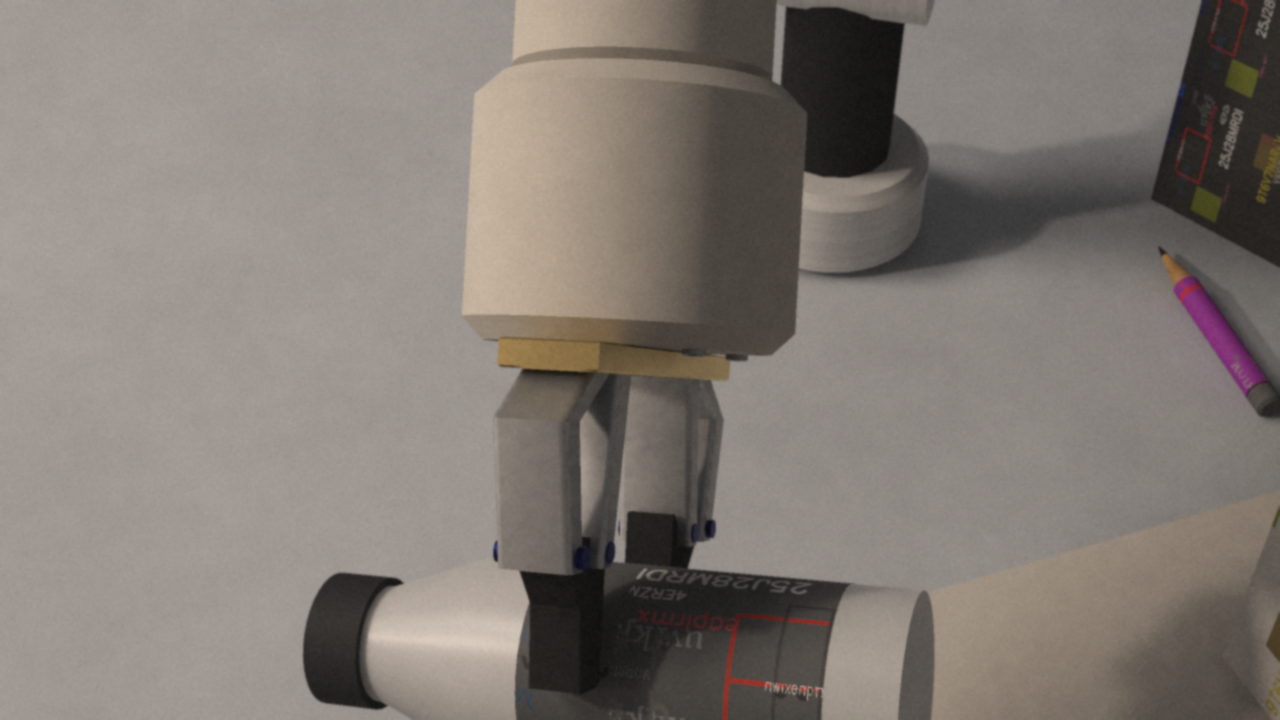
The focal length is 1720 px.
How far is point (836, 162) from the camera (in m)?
0.60
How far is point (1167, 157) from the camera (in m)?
0.64
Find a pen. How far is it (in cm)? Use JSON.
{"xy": [1223, 339], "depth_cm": 58.4}
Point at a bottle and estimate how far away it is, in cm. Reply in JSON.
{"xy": [646, 647], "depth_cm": 35.1}
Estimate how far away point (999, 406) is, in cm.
57.3
